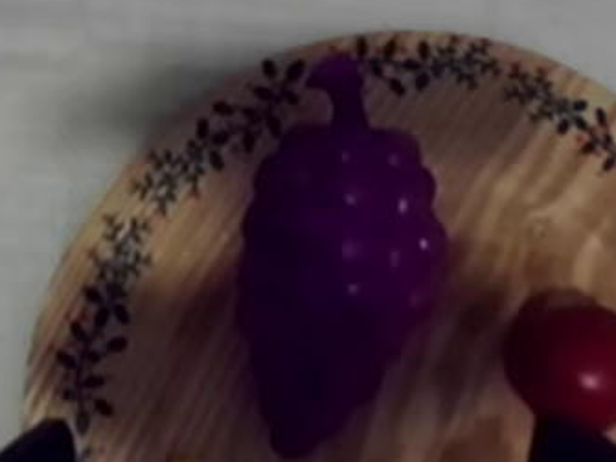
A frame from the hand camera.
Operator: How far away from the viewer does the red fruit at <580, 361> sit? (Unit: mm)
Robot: 240 mm.
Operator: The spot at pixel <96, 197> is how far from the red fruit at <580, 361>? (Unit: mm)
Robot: 188 mm.
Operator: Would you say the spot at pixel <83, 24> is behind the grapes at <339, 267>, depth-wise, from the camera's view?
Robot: Yes.
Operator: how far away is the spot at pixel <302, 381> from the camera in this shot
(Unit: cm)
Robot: 23.1 cm.
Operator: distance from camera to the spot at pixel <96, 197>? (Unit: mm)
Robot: 261 mm.
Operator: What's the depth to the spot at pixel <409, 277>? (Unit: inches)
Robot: 9.0 in.
